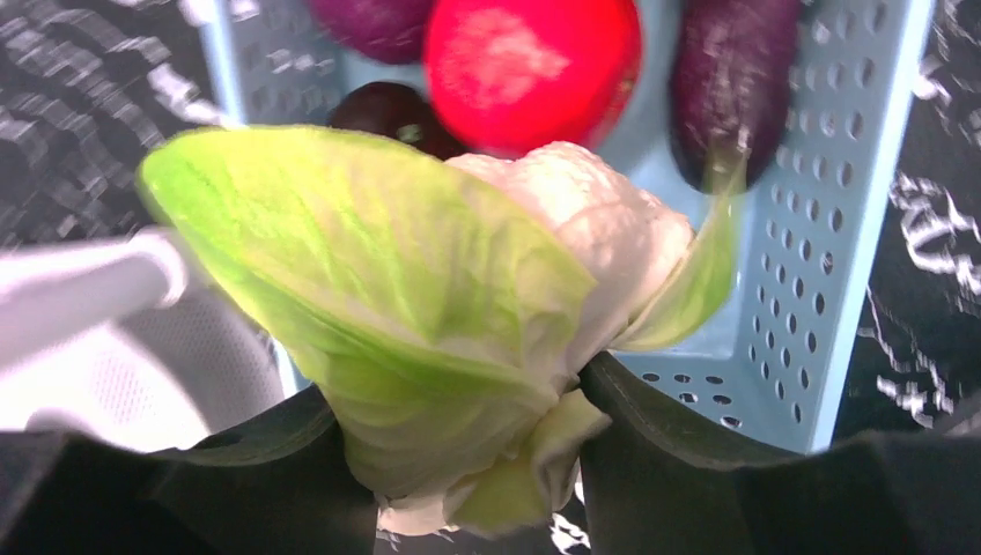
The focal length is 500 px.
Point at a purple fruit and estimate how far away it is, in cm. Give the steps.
Position in the image: (737, 46)
Edge pixels: (671, 84), (790, 99)
Size in pixels = √((790 − 671)² + (99 − 84)²) = 120 px
Physical size ≈ 4.3 cm
Depth = focal length × physical size / size in pixels = 500 × 4.3 / 120 = 17.9 cm
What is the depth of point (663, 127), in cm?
22.5
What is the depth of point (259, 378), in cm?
31.3
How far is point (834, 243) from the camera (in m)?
0.164
